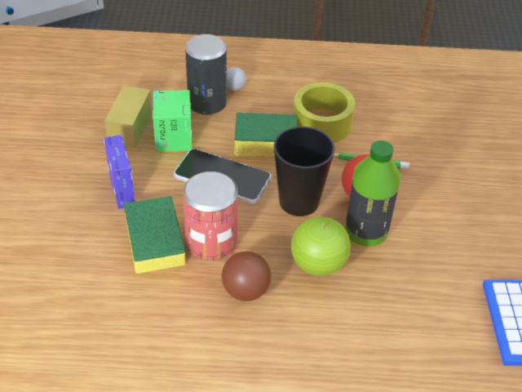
The sponge at (259, 132) and the bottle at (373, 196): which of them is farther from the lens?
[A] the bottle
[B] the sponge
=> B
Pixel (397, 171) and pixel (340, 139): which of them is farther from the lens?
[A] pixel (340, 139)
[B] pixel (397, 171)
=> A
Pixel (46, 227) and pixel (488, 38): which of them is farther from the lens?
[A] pixel (488, 38)
[B] pixel (46, 227)
=> A
Pixel (84, 113) and the cup at (298, 180): which of them is farther from the lens?
[A] pixel (84, 113)
[B] the cup at (298, 180)
=> A
Report the depth value at pixel (249, 192).
[A] 1214mm
[B] 741mm
=> A
How far away from the viewer does pixel (339, 269) sit?
[A] 1095mm
[B] 1848mm
=> A
